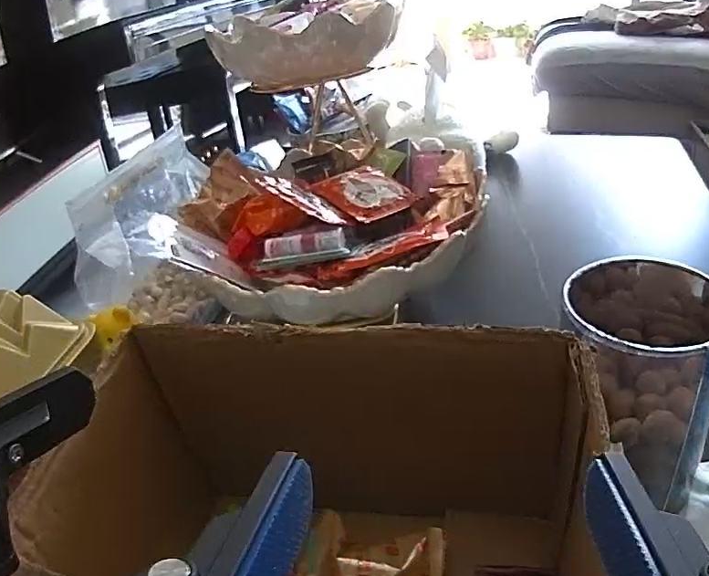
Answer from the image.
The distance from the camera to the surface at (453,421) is 26.6 centimeters.
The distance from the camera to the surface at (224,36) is 45.3 centimeters.
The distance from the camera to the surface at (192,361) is 28.5 centimeters.
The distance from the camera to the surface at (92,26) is 159.4 centimeters.
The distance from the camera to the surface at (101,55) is 139.8 centimeters.
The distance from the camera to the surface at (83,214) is 46.4 centimeters.
